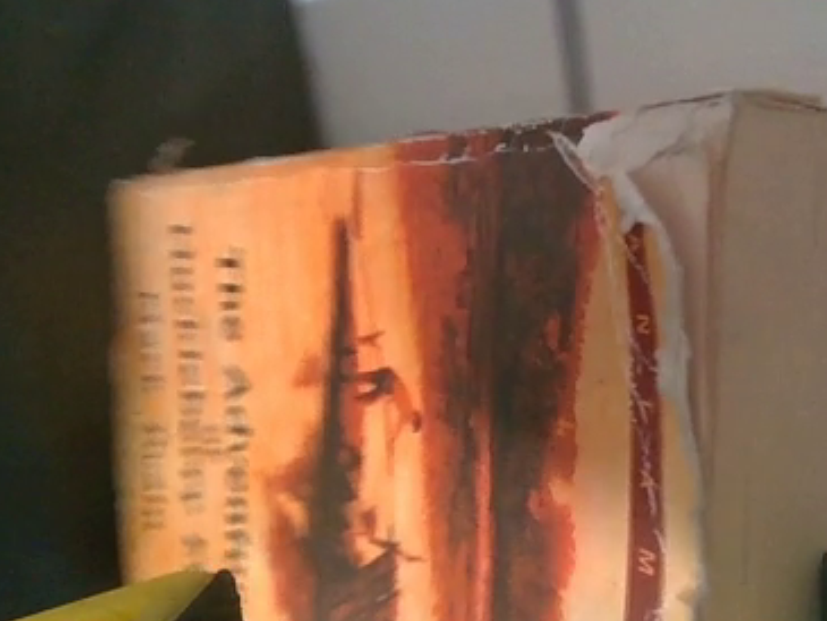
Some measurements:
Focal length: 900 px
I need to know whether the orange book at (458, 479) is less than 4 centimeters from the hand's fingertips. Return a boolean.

true

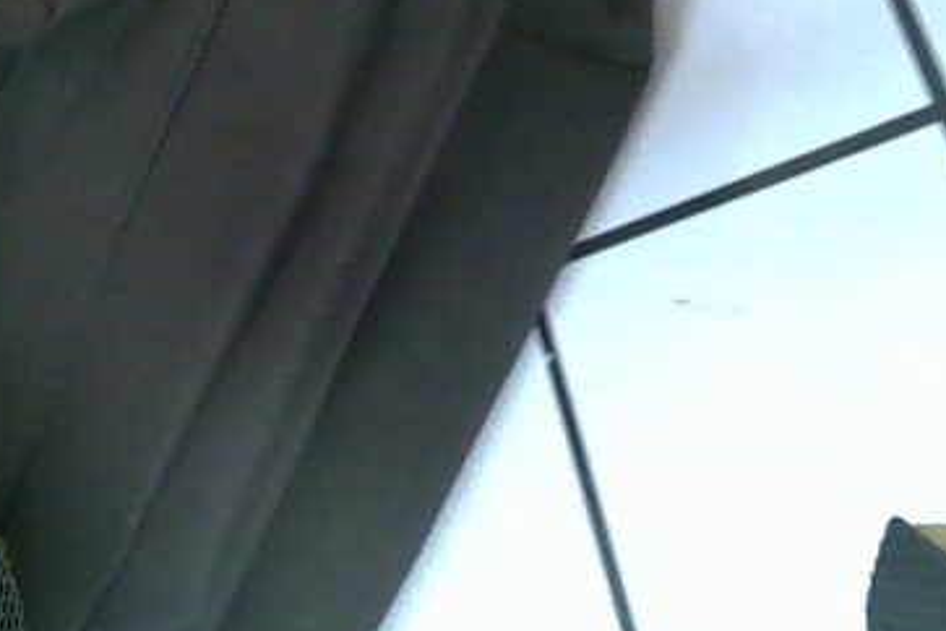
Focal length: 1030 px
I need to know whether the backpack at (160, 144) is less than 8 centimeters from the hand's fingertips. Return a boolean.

false

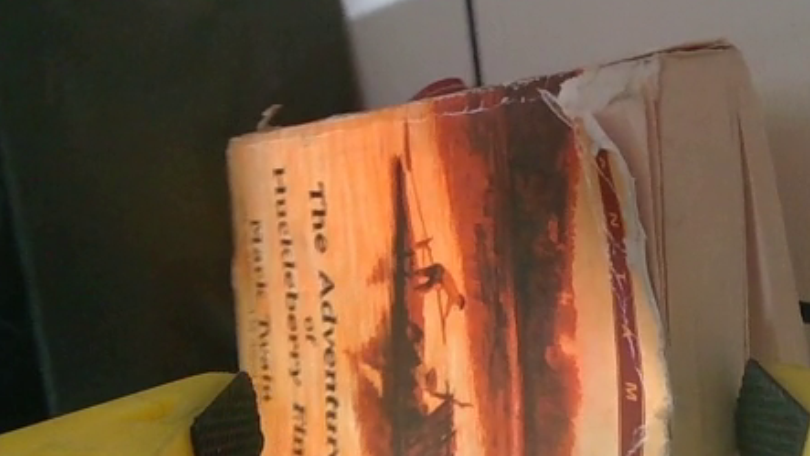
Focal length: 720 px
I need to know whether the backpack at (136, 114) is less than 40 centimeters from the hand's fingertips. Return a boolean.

true

